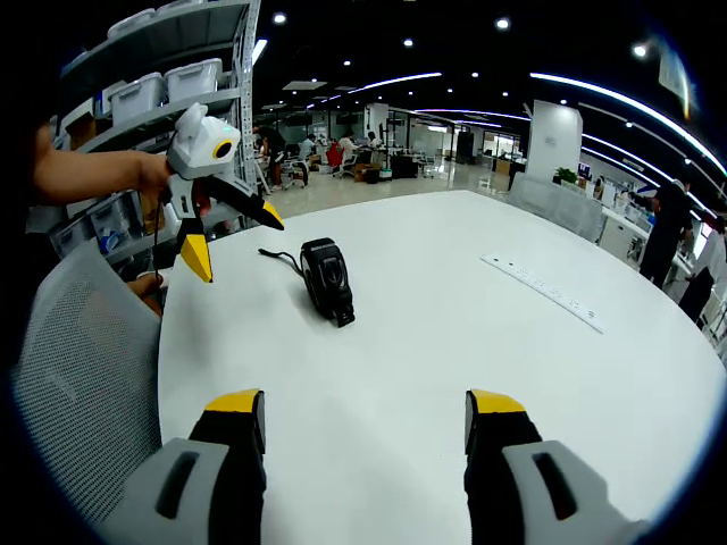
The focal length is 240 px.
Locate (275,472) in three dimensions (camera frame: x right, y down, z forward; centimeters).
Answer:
(-7.7, 15.9, 14.1)

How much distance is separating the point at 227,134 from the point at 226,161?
37mm

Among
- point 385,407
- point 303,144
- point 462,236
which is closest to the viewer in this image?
point 385,407

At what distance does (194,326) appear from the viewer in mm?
281

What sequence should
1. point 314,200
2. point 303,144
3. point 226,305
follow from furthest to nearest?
point 303,144, point 314,200, point 226,305

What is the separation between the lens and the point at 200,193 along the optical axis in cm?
24.4

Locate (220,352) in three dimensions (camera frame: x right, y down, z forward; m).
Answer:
(-0.181, 0.088, 0.248)

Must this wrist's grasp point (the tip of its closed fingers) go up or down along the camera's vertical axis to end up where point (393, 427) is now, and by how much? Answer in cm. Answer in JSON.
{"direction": "down", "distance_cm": 6.8}

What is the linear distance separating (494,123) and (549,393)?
6.69m

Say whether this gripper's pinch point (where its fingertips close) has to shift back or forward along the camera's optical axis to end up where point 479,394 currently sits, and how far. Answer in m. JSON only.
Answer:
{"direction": "back", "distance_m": 0.033}

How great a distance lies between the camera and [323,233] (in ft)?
1.77

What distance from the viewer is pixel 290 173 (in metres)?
4.21

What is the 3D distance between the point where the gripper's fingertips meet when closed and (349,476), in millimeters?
99

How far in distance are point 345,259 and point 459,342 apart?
0.25 m

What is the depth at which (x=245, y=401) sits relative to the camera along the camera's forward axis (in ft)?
0.28

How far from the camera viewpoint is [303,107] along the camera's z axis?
16.096 ft

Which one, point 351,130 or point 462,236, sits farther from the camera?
point 351,130

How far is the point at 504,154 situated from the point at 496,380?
6328 mm

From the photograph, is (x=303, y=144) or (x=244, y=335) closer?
(x=244, y=335)

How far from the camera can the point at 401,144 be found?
5.19 m

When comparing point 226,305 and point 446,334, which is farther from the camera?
point 226,305

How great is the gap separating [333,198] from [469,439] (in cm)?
375.1

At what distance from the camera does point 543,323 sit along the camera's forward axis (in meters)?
0.29

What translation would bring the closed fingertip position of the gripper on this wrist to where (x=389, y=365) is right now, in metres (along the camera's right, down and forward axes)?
(0.019, 0.028, 0.120)

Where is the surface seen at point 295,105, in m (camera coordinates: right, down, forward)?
(-1.869, -4.616, 4.822)

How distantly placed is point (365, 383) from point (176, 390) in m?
0.22

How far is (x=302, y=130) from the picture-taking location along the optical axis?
5.19 metres
